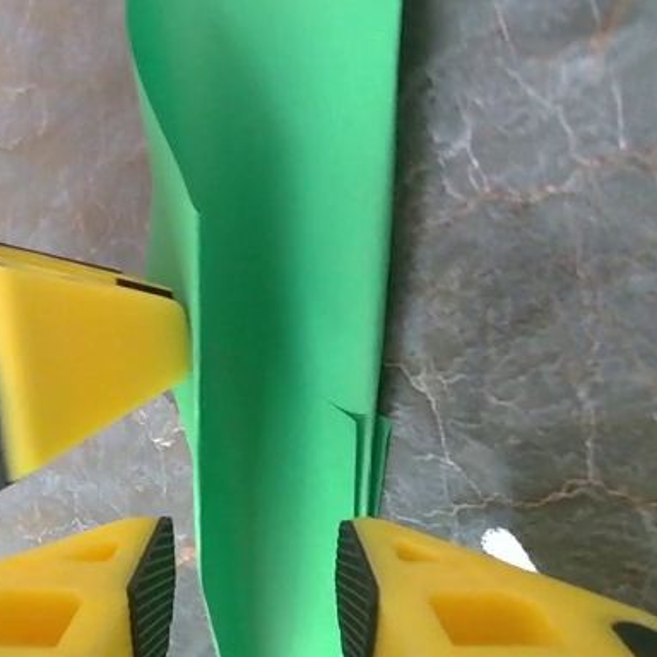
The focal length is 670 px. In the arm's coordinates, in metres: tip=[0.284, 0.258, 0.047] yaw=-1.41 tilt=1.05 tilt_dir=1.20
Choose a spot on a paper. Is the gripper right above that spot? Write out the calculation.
Paper: at (283, 199)
Where the gripper would land: (408, 509)
Error right in the image ≈ -0.026 m
Error up in the image ≈ 0.054 m
Image right, in the arm's axes = (cos(yaw), sin(yaw)) = (cos(-1.41), sin(-1.41)) = (0.160, -0.987)
Image up, in the arm's axes = (-sin(yaw), cos(yaw)) = (0.987, 0.160)
Move = error right × image right + error up × image up = -0.026 × (0.160, -0.987) + 0.054 × (0.987, 0.160) = (0.049, 0.034) m
Goal = tip + move = (0.284, 0.258) + (0.049, 0.034) = (0.333, 0.292) m
Length of the move = √(0.049² + 0.034²) = 0.060 m
Lined up (within 0.02 m)? 0.060 ≥ 0.02, so no
